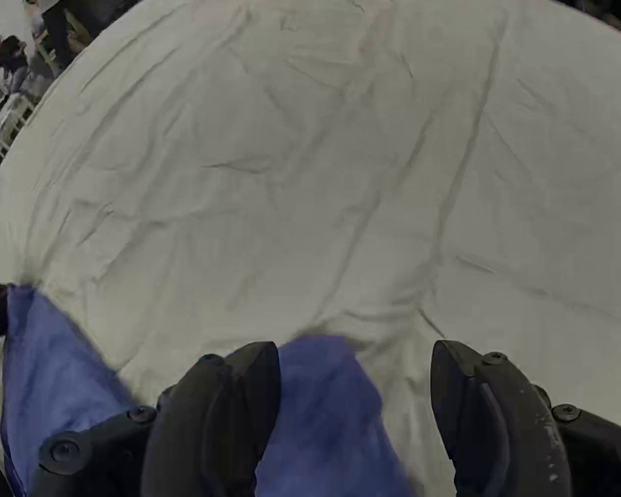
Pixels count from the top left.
Prompt: How far into the scene is pixel <480, 202>, counting from the camera?
Response: Roughly 13.8 centimetres from the viewpoint.

Prompt: Guess how far pixel <156, 277> is from the lens.
Response: The camera is 17.4 centimetres from pixel <156, 277>.

Prompt: From the viewpoint of this shot, is pixel <556, 222> under 30 centimetres away?
Response: Yep.

Prompt: What depth does the camera see pixel <199, 102> at?
Response: About 23.0 centimetres.

Prompt: What's the depth to pixel <506, 162>?
Response: Pixel <506, 162> sits about 14.2 centimetres away.

Prompt: Work out how far pixel <272, 335> is from the camera's viewpoint.
Response: Somewhere near 14.3 centimetres.

Prompt: distance camera pixel <294, 118>
Response: 19.2 centimetres from the camera.

Prompt: Determine the distance from pixel <272, 335> to pixel <506, 162>.
Response: 17.3 centimetres or so.

